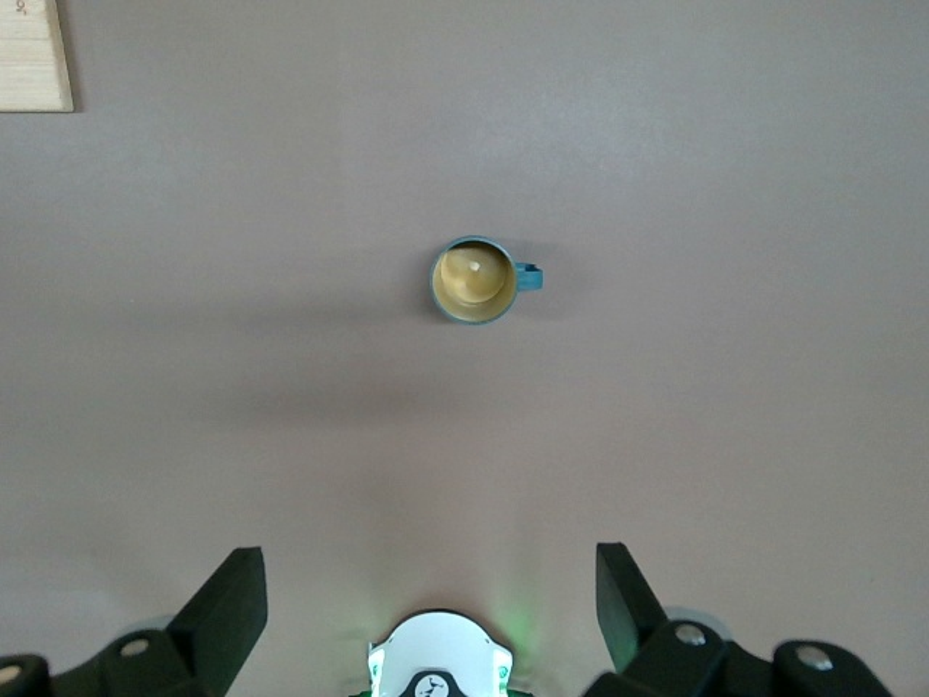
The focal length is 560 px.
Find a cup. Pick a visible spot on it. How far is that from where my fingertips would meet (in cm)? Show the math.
Where the fingertips would meet: pixel (431, 555), depth ~ 16.4 cm
Cup: pixel (475, 279), depth ~ 60.7 cm
Forward = object depth - fingertip depth = 60.7 - 16.4 = 44.3 cm
Right of the fingertips ~ 1.9 cm
Down from the fingertips ~ -13.7 cm
Straight-line distance = sqrt(forward**2 + right**2 + down**2) = sqrt(44.3**2 + 1.9**2 + (-13.7)**2) = 46.4 cm
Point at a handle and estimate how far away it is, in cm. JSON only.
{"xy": [527, 272], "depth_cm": 57.7}
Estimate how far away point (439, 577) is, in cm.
71.0
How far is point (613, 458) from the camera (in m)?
0.663
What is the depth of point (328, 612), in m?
0.728
